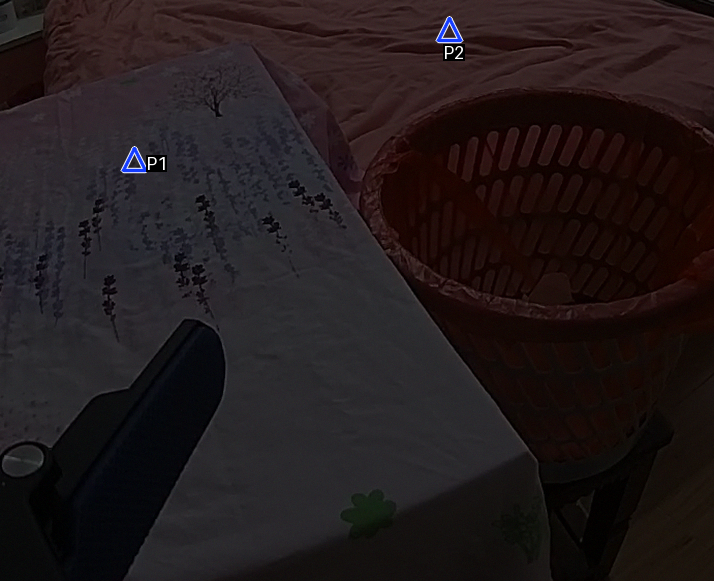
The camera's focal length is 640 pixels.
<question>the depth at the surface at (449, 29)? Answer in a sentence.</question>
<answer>I'd say 1269 mm.</answer>
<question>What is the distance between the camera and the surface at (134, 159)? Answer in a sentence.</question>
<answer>The camera is 482 mm from the surface at (134, 159).</answer>
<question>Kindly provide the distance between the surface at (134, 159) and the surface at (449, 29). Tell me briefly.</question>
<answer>Best guess: 984 mm.</answer>
